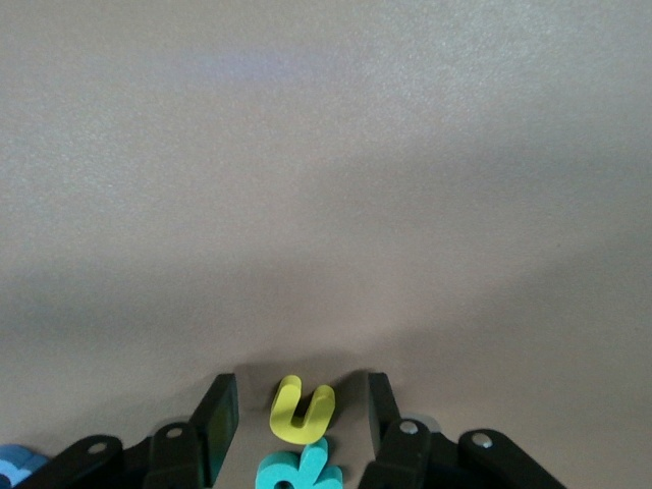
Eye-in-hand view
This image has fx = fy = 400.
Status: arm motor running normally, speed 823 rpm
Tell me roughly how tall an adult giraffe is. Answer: An adult giraffe is usually about 4.5 to 5.5 metres tall.
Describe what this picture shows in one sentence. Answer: Two black gripper fingers reach in over a plain greyish-beige surface, with a yellow U-shaped piece and a teal piece between them and part of a blue object at the lower left.
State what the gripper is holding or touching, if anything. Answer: The gripper doesn't appear to be holding anything, as its fingers are open with gaps on either side of the pieces between them.
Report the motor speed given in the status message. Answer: The motor speed is 823 rpm.
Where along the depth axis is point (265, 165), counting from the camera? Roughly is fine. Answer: Relative to the camera, point (265, 165) sits at a depth of 0.15 m.
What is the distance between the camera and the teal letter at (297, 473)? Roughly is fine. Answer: Seen from the camera, the teal letter at (297, 473) lies at a depth of 0.16 m.
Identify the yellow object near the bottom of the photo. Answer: It looks like a toy letter U.
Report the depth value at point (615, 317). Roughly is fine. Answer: Seen from the camera, point (615, 317) lies at a depth of 0.16 m.
